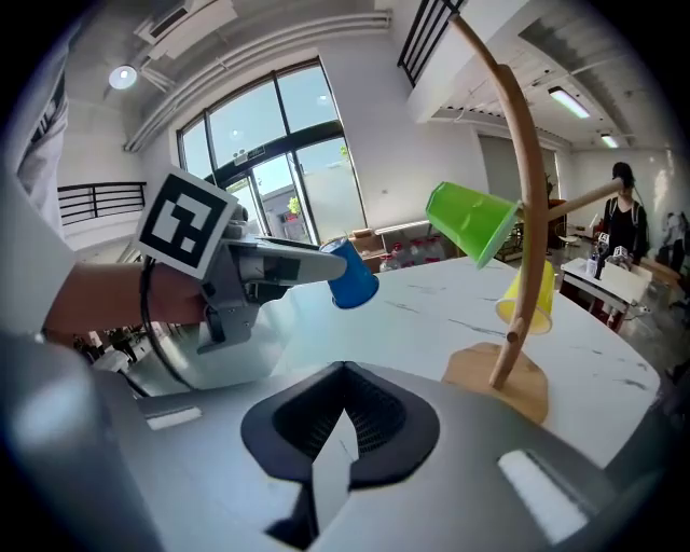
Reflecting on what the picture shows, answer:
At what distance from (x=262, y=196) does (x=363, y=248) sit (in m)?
2.22

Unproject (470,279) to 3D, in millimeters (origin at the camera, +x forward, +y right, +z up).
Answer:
(426, 382, 4)

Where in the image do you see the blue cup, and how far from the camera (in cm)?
(350, 274), 19.1 cm

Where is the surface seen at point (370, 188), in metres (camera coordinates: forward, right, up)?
(2.437, 0.407, 1.517)

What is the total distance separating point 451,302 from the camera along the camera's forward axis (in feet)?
1.18

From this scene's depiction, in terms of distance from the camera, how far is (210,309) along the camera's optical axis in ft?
0.42

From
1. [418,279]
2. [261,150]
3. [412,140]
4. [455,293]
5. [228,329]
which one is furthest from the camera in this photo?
[261,150]

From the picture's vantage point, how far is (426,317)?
1.117 feet

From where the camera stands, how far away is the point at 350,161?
2.37 m

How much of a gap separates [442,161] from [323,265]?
3308mm

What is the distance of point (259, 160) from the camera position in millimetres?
2411

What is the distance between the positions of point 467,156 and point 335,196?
2537 millimetres

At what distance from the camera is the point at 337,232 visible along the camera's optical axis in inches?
116.68

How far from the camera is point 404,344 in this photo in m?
0.29

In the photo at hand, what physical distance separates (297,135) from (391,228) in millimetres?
2369

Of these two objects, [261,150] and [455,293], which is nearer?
[455,293]

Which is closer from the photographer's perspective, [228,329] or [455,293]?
[228,329]

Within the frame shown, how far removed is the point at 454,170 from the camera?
2.21 m
